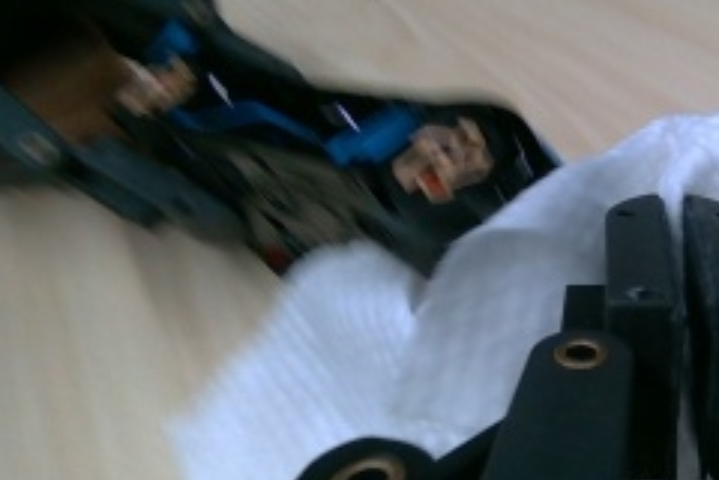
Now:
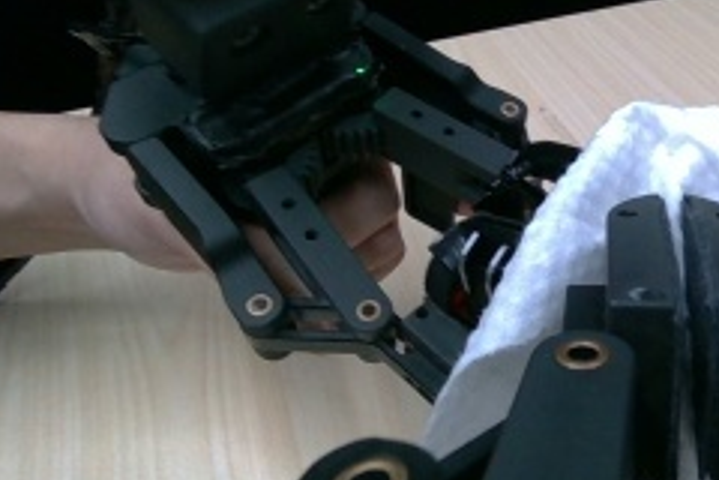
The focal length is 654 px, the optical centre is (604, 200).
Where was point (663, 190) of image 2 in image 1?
moved
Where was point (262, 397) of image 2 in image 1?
[28, 268]
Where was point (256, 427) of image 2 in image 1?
[18, 296]
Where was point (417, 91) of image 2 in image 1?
moved
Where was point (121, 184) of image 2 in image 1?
out of view
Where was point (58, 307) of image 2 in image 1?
out of view
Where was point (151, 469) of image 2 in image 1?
out of view
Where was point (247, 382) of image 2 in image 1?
[11, 260]
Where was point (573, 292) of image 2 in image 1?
on the gripper
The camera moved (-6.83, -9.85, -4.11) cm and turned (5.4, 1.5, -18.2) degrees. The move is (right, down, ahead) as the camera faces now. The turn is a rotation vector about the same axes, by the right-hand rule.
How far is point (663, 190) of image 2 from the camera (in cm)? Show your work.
Match in image 1: it moved, so can't triangulate
Depth by eye ≈ 12.1 cm
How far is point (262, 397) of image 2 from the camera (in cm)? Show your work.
Match in image 1: (28, 268)
Lens distortion: small
Corrected for the turn = (28, 268) rotated by (-5.4, -1.5, 18.2) degrees = (-5, 140)
Shift in x = -5 - 262 = -267 px
Pixels from centre = -5 - 604 = -609 px
Depth = (focal length × move right - pixels from centre × move ahead) / shift = (654 × (-6.83) - (-609) × (-4.11)) / (-267) = (-4466.82 - 2502.99) / (-267) = -6969.81 / (-267) = 26.1 cm
